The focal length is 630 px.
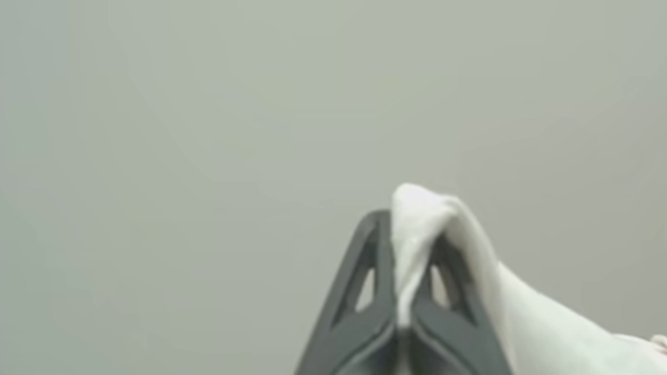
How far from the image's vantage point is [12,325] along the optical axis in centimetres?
59.8

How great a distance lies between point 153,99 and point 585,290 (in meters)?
0.459

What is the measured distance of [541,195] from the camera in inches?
23.87

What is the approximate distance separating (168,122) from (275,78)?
0.105 meters

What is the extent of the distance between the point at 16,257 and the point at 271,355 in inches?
9.95

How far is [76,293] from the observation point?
0.597 metres

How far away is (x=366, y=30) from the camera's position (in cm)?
57.7

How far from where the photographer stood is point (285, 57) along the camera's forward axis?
0.577m

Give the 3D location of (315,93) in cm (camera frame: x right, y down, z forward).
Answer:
(-1.5, -8.9, 58.3)

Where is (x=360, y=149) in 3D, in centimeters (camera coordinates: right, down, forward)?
(2.7, -3.7, 59.2)

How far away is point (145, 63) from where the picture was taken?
57.3 cm

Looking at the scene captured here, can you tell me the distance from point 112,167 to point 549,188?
0.415m

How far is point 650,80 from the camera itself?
0.598 metres

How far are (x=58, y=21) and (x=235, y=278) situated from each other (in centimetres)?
27.9

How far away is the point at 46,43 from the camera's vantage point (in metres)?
0.567

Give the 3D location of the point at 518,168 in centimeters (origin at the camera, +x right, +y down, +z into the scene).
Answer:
(18.2, -1.9, 60.2)

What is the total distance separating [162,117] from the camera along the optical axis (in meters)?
0.580

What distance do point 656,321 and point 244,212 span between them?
435 millimetres
